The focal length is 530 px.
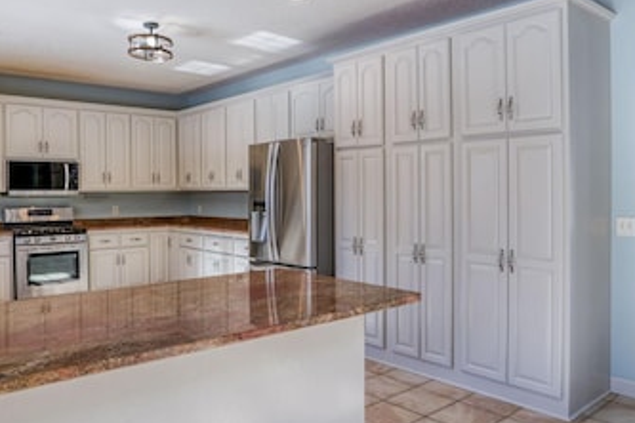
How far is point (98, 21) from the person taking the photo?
4.08 metres

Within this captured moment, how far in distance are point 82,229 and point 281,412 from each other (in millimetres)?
4697

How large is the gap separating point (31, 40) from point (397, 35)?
3.17m

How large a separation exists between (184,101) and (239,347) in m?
5.97

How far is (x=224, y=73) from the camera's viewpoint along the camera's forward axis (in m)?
5.92

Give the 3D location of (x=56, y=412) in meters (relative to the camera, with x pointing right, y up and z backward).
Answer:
(-0.71, -0.55, -1.49)

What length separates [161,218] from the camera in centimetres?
703

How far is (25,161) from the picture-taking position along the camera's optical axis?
574 cm

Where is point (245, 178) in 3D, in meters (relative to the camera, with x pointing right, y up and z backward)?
(-0.79, 0.37, -5.83)

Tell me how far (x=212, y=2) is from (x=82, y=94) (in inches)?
138

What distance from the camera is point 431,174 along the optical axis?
367 cm

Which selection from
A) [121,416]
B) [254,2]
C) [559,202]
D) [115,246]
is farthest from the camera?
[115,246]

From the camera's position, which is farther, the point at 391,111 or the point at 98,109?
the point at 98,109

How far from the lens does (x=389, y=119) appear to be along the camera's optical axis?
392cm

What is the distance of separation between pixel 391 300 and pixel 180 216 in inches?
225

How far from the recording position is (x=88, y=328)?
60.0 inches

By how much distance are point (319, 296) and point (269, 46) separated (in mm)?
3427

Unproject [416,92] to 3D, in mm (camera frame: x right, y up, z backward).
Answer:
(708, 849, -3710)

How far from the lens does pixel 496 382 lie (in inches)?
133

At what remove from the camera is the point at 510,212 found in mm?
3249

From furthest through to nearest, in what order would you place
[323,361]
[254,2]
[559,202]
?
[254,2]
[559,202]
[323,361]

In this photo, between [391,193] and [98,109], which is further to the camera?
[98,109]

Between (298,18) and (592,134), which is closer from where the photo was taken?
(592,134)
